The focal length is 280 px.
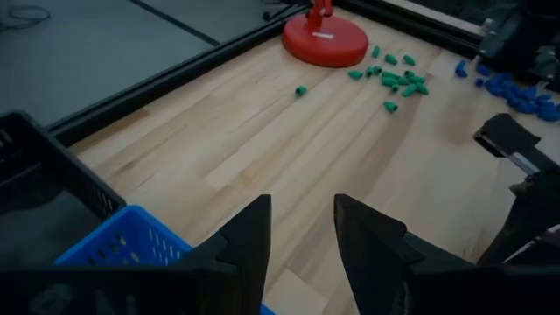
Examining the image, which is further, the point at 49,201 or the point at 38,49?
the point at 38,49

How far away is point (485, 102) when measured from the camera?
1.438 feet

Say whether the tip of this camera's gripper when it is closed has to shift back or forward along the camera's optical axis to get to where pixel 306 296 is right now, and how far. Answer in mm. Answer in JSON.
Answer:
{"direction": "forward", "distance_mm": 116}

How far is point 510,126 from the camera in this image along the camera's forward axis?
0.698ft

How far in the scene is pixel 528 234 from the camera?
216 mm

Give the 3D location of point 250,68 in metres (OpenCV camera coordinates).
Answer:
(-0.047, -0.137, 0.425)

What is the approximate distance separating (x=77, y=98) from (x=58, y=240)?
5.319ft

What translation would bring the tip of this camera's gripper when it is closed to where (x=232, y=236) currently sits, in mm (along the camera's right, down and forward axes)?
(-22, 0, -39)

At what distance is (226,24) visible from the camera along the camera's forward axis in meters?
2.259

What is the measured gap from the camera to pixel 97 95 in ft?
5.036

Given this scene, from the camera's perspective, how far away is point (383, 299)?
0.227 ft

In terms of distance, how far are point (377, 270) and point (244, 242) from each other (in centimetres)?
3.4

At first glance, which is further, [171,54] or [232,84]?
[171,54]

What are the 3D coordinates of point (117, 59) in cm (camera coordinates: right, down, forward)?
(-103.8, -63.3, 177.5)

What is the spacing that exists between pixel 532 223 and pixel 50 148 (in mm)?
389

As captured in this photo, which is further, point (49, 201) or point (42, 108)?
point (42, 108)

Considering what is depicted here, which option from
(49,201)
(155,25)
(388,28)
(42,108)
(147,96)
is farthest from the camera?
(155,25)

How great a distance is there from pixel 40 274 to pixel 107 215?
9.12 inches

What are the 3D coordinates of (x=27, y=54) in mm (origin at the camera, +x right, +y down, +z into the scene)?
(-1539, -637, 1698)

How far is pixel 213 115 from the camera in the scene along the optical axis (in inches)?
13.81

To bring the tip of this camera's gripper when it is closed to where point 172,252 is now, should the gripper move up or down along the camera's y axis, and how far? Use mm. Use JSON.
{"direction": "down", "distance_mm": 45}

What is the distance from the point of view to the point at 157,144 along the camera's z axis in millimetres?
308

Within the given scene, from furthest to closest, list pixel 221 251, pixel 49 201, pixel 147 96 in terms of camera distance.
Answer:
pixel 147 96, pixel 49 201, pixel 221 251

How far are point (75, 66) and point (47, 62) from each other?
0.540 feet

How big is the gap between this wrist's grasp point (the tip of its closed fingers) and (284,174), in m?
0.193

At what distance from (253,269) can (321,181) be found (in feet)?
0.786

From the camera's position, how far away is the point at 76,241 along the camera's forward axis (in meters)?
0.229
